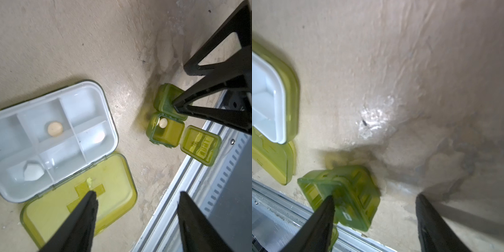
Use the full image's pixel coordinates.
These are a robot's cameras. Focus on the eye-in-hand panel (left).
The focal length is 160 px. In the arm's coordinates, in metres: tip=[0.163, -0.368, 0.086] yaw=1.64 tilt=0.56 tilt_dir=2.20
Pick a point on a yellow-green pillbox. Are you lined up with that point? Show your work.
Yellow-green pillbox: pixel (41, 143)
Spot straight below the gripper: (108, 156)
Error right in the picture: about -0.054 m
Error up in the picture: about 0.022 m
Picture right, in the arm's axes = (cos(yaw), sin(yaw)) = (cos(1.64), sin(1.64)) = (-0.069, 0.998)
Picture up, in the arm's axes = (-sin(yaw), cos(yaw)) = (-0.998, -0.069)
Move = error right * picture right + error up * picture up = -0.054 * (-0.069, 0.998) + 0.022 * (-0.998, -0.069) = (-0.018, -0.055) m
Goal = tip + move = (0.163, -0.368) + (-0.018, -0.055) = (0.145, -0.423) m
Distance to move = sqrt((-0.018)^2 + (-0.055)^2) = 0.058 m
Lined up (within 0.02 m)? 0.058 >= 0.02, so no
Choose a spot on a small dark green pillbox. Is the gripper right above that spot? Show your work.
Small dark green pillbox: pixel (166, 118)
Spot straight below the gripper: (108, 156)
Error right in the picture: about 0.061 m
Error up in the picture: about 0.030 m
Picture right, in the arm's axes = (cos(yaw), sin(yaw)) = (cos(1.64), sin(1.64)) = (-0.069, 0.998)
Picture up, in the arm's axes = (-sin(yaw), cos(yaw)) = (-0.998, -0.069)
Move = error right * picture right + error up * picture up = 0.061 * (-0.069, 0.998) + 0.030 * (-0.998, -0.069) = (-0.034, 0.059) m
Goal = tip + move = (0.163, -0.368) + (-0.034, 0.059) = (0.129, -0.309) m
Distance to move = sqrt((-0.034)^2 + 0.059^2) = 0.068 m
Lined up (within 0.02 m)? 0.068 >= 0.02, so no
